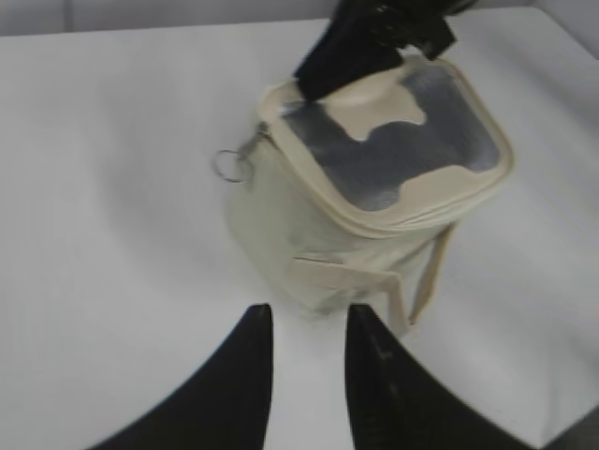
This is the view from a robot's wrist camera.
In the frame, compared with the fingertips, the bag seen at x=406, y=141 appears higher.
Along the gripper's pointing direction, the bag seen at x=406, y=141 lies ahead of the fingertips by 7 in.
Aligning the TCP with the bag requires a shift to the right.
